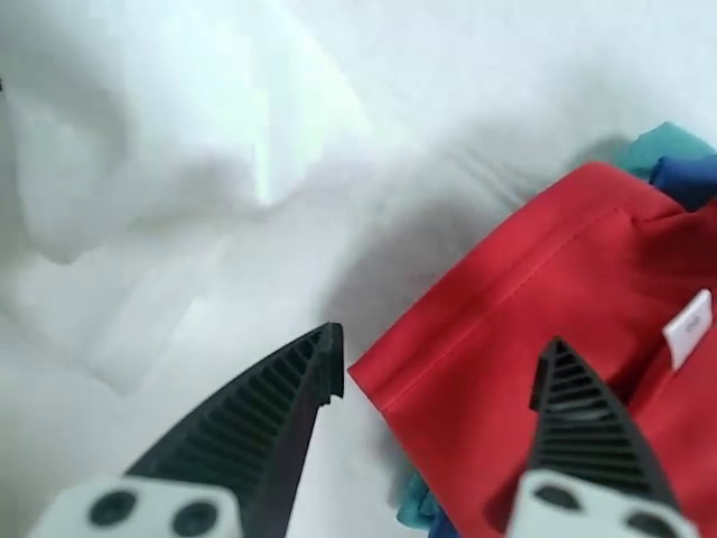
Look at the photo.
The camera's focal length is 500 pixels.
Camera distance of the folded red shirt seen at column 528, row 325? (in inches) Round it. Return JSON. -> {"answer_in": 5}
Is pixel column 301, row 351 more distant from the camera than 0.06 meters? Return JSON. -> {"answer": true}
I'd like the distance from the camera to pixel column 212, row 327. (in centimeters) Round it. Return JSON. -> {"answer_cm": 16}
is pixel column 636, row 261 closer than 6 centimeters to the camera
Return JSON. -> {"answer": false}
